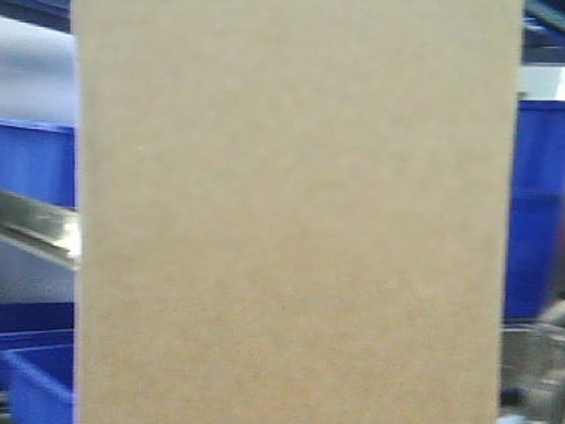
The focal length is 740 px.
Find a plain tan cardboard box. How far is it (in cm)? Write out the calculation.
Position in the image: (297, 144)
Opposite edges: (81, 346), (496, 346)
Apparent size = 496 - 81 = 415 px
Real size ≈ 4.6 cm
Depth = focal length * real size / apparent size = 740 * 4.6 / 415 = 8.2 cm
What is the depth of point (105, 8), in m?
0.078
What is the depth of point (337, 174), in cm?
7.9
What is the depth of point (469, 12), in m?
0.079
